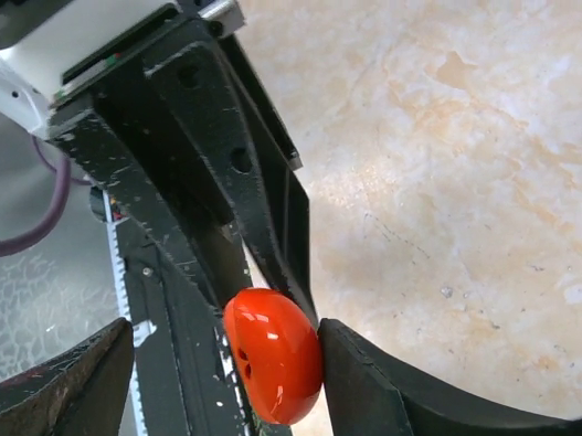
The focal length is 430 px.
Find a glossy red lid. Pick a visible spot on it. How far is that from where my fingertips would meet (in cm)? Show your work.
Where the fingertips would meet: pixel (228, 327), depth: about 14.9 cm
Glossy red lid: pixel (274, 353), depth: about 14.1 cm
Ahead = object depth - fingertip depth = 14.1 - 14.9 = -0.8 cm
Right of the fingertips: about 1.5 cm
Down from the fingertips: about 0.7 cm
Straight-line distance = sqrt(ahead^2 + right^2 + down^2) = sqrt((-0.8)^2 + 1.5^2 + 0.7^2) = 1.8 cm
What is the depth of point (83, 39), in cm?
14.2
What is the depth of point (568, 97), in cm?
34.0
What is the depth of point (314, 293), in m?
0.405
